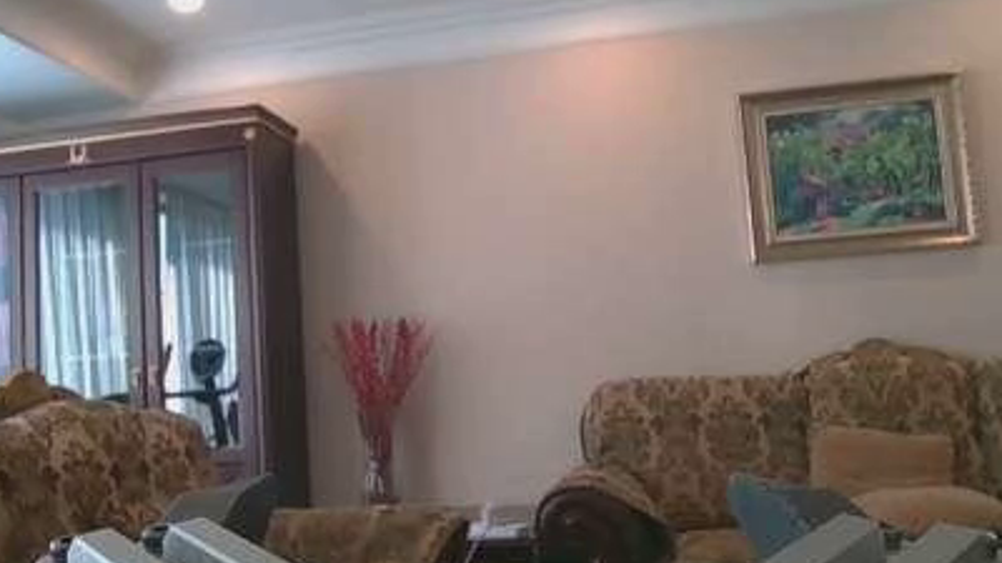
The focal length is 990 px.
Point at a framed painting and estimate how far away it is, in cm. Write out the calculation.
Location: (860, 168)
Opposite edges: (748, 178), (967, 158)
Apparent size = sqrt((967 - 748)^2 + (178 - 158)^2) = 220 px
Actual size: about 76.7 cm
Depth = focal length * actual size / apparent size = 990 * 76.7 / 220 = 345.1 cm
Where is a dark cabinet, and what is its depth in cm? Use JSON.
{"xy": [113, 301], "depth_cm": 377.7}
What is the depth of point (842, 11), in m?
3.70
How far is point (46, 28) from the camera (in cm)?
360.8
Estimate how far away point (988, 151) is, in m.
3.53
